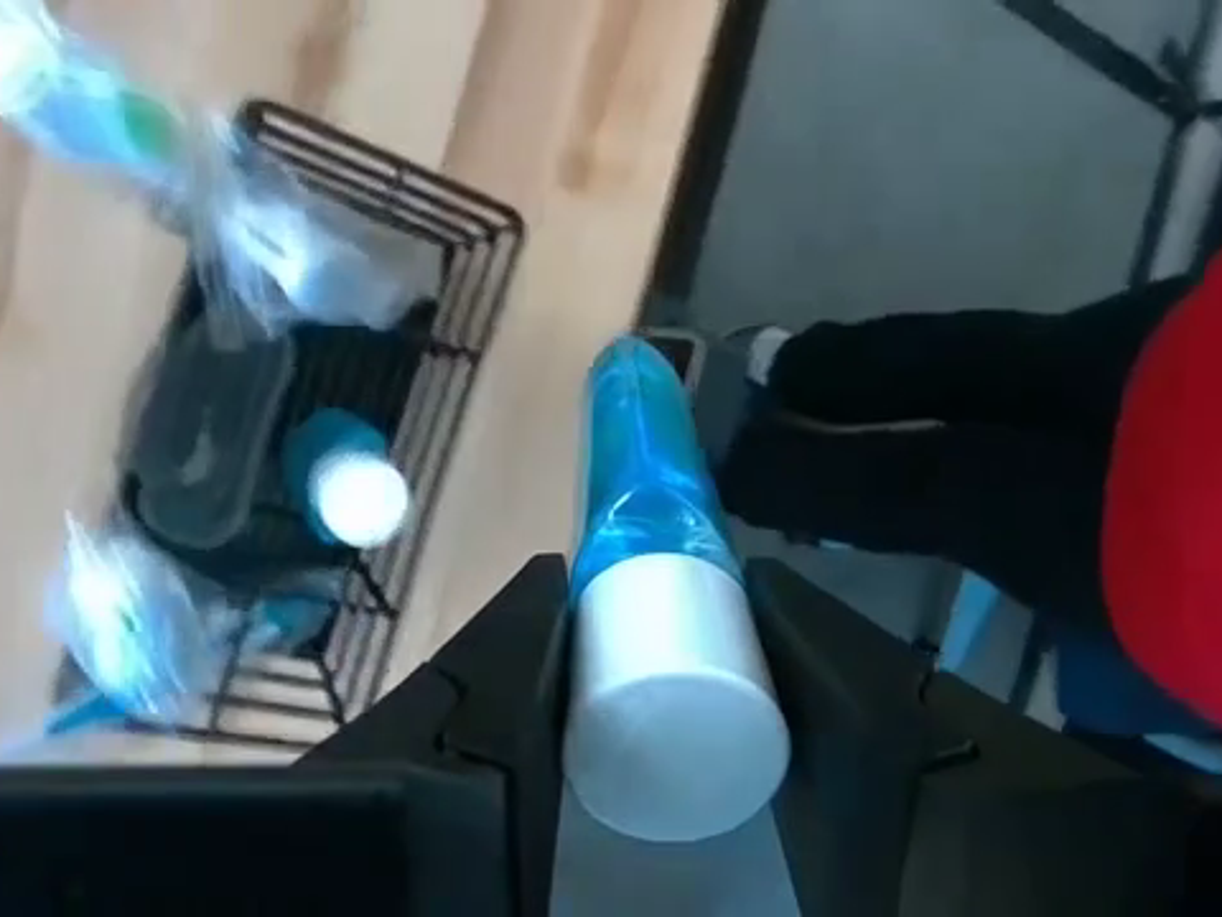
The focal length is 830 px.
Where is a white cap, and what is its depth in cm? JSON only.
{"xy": [360, 487], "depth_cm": 21.2}
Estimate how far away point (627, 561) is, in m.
0.095
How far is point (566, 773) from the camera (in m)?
0.083
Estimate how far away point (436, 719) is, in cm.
6.5
